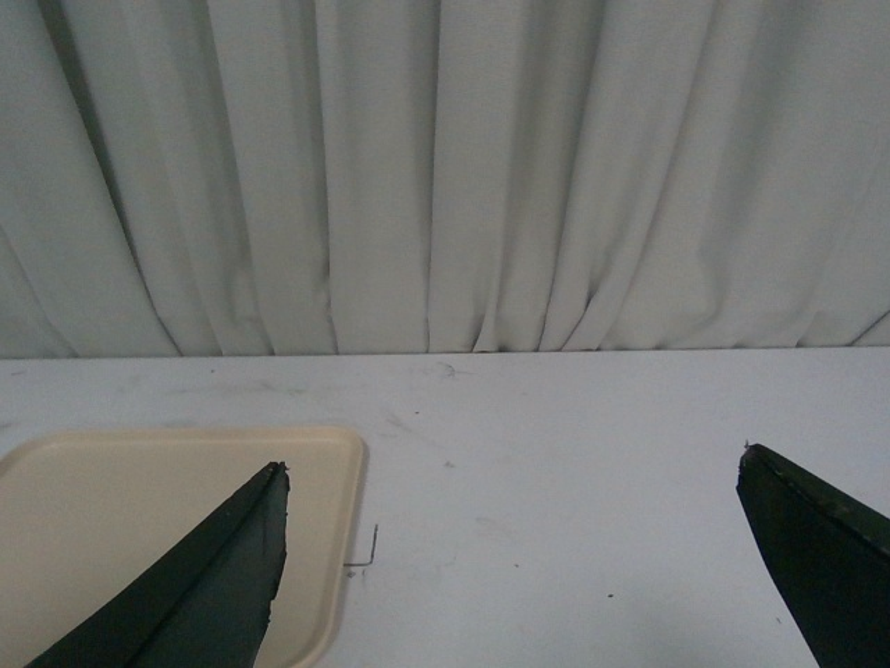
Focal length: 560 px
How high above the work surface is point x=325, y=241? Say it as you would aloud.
Fourteen centimetres.
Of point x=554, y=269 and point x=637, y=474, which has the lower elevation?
Point x=637, y=474.
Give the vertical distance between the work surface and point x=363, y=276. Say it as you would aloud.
Eleven centimetres.
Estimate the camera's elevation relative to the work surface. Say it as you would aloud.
Thirty-four centimetres.
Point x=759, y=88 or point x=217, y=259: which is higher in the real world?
Point x=759, y=88.
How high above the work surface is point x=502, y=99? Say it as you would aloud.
Twenty-seven centimetres.
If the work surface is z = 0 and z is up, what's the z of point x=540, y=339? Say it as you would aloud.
Two centimetres.
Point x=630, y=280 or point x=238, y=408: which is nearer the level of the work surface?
Point x=238, y=408.
